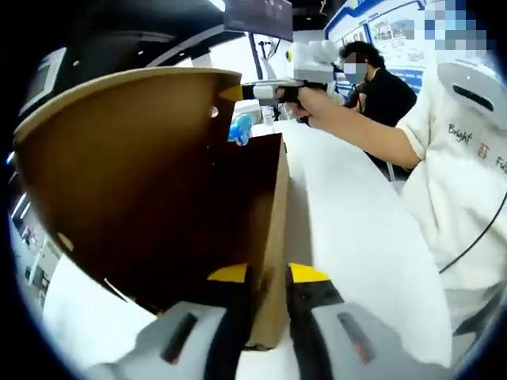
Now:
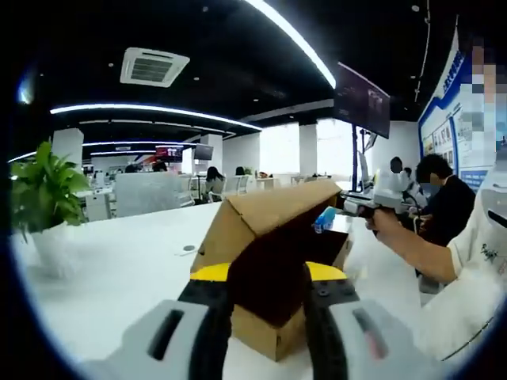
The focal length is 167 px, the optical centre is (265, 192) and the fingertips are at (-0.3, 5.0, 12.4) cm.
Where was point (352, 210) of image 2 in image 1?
[268, 94]
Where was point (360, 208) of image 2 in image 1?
[277, 91]
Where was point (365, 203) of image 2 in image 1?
[283, 83]
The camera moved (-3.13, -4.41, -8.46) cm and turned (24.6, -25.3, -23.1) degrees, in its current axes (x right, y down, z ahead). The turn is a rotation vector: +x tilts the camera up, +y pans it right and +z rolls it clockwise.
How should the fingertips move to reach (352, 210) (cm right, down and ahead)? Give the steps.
Match in image 1: (268, 94)
Lens distortion: too large to triangulate
Depth by eye ~ 30.4 cm
Right of the camera ~ 17.7 cm
Down from the camera ~ 3.5 cm
From the fingertips = (right, down, depth) - fingertips = (17.7, 3.5, 30.4) - (-0.3, 5.0, 12.4) = (18.0, -1.5, 18.0) cm
Would the fingertips close on that exact spot? no
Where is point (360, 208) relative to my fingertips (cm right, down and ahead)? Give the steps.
Match in image 1: (277, 91)
Lens distortion: too large to triangulate
Depth by eye ~ 30.0 cm
Right of the camera ~ 19.2 cm
Down from the camera ~ 3.2 cm
From the fingertips = (right, down, depth) - fingertips = (19.2, 3.2, 30.0) - (-0.3, 5.0, 12.4) = (19.5, -1.8, 17.6) cm
Would the fingertips close on that exact spot? no
